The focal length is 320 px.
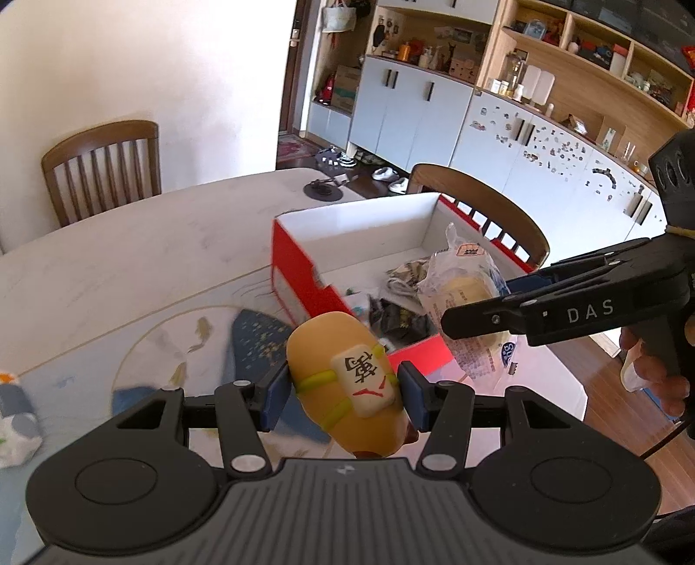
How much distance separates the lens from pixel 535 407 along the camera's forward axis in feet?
0.27

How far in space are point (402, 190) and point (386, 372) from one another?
2.39 meters

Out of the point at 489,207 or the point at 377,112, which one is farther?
the point at 377,112

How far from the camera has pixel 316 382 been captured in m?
0.13

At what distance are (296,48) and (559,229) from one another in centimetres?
272.4

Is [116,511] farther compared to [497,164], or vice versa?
[497,164]

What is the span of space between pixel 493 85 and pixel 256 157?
5.073 ft

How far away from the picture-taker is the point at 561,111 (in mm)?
1499

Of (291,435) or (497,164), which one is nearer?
(291,435)

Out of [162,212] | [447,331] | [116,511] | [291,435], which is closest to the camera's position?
[116,511]

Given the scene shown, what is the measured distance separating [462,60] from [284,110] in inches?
71.51

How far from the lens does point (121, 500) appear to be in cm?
3.9

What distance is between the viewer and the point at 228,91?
3.455 feet

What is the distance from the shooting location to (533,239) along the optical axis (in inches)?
27.96

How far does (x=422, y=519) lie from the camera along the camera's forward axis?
4.3cm

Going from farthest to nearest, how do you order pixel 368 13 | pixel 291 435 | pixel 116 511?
pixel 368 13 → pixel 291 435 → pixel 116 511

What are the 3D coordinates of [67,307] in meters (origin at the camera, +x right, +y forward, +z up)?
(-0.385, 0.330, -0.024)

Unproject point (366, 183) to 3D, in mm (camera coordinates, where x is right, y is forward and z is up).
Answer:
(173, 2474, 842)

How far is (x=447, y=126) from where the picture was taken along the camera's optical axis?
1.91m

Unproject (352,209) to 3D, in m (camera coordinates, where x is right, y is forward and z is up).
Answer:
(0.009, 0.421, 0.106)

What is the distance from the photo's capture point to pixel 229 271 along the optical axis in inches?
17.42

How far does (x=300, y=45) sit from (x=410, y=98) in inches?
53.69

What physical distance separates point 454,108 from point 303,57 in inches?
65.65
